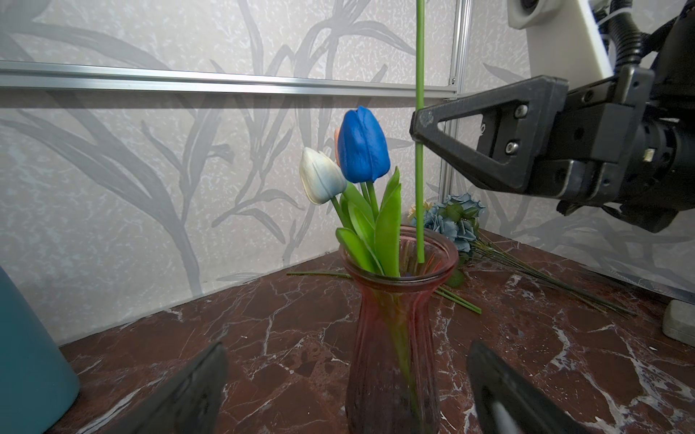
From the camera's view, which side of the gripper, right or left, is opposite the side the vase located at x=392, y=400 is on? left
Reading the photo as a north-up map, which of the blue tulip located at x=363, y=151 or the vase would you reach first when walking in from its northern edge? the blue tulip
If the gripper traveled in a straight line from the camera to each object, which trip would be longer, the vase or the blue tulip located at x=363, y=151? the vase
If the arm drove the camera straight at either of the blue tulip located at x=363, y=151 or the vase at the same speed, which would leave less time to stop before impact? the blue tulip
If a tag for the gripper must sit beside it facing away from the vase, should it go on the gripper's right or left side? left
